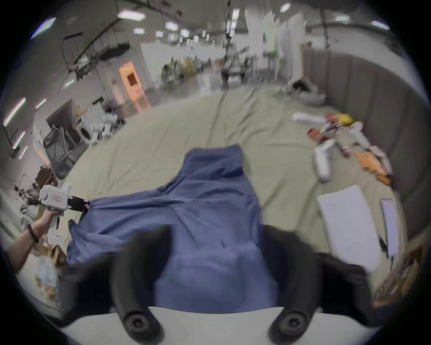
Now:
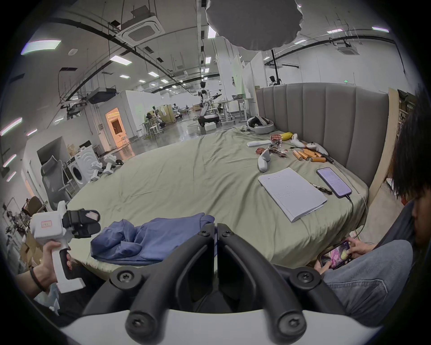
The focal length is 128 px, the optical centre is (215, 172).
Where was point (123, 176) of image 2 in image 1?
[118, 145]
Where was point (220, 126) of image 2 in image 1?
[245, 82]
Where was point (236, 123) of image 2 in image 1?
[263, 83]
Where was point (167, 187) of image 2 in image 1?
[162, 176]
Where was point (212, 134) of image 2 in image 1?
[238, 91]
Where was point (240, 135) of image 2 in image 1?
[278, 99]
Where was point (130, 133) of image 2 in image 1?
[146, 85]
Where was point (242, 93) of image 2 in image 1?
[275, 51]
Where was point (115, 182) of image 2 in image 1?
[108, 154]
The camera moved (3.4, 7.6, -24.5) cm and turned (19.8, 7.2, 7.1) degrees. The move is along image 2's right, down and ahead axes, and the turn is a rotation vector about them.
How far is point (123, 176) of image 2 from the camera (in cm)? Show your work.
Match in image 1: (118, 145)
Lens distortion: too large to triangulate
Depth by eye ~ 76.1 cm
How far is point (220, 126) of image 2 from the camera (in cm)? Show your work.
Match in image 1: (245, 82)
Lens distortion: too large to triangulate
Depth by eye ~ 375.3 cm
